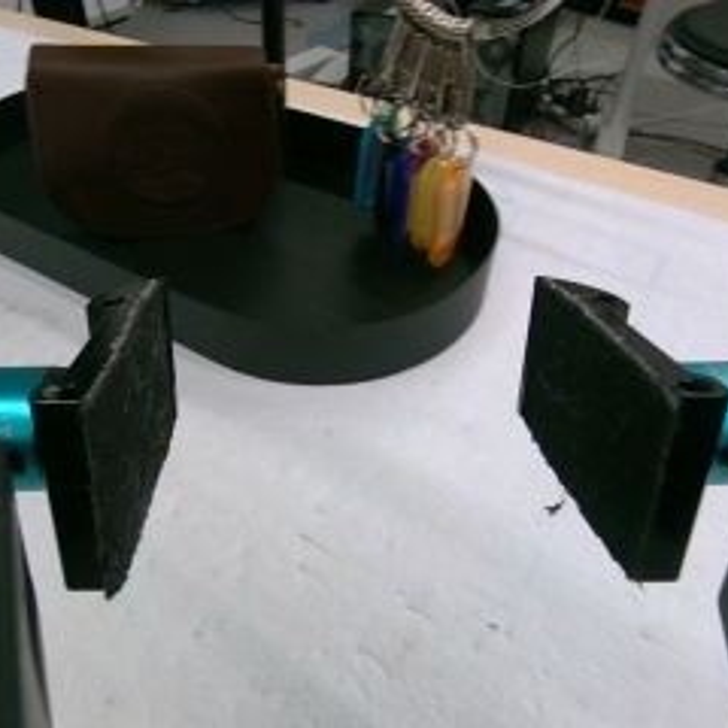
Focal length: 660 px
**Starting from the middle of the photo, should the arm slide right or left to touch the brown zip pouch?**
left

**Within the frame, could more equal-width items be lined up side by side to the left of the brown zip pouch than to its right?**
no

